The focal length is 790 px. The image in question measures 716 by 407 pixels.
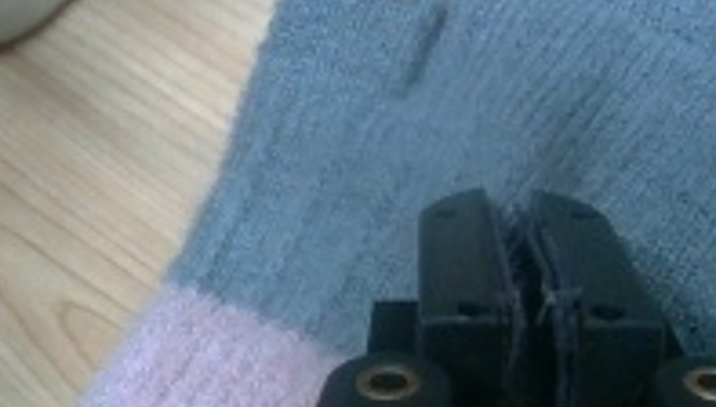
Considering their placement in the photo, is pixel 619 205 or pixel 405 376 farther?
pixel 619 205

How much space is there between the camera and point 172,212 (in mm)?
204

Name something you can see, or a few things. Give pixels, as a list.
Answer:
- cuff (194, 390)

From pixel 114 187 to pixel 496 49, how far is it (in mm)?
124

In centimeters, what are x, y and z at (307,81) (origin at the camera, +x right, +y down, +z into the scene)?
(-0.8, -1.9, 12.5)

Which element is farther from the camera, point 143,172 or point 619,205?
point 143,172

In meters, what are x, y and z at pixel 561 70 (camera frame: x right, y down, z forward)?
(0.031, -0.020, 0.116)

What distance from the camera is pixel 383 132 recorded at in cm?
11.7

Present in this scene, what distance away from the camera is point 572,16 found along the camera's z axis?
0.397ft

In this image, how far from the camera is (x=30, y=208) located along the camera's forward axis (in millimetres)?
212

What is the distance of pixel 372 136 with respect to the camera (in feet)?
0.383

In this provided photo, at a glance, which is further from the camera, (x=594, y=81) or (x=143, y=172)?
(x=143, y=172)

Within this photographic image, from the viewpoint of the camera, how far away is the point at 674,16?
0.116m

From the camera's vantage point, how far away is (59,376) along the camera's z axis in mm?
189

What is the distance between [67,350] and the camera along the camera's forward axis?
0.192 metres

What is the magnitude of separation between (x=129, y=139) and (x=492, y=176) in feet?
0.439

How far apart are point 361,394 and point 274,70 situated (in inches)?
2.77

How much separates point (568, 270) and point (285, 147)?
0.175ft
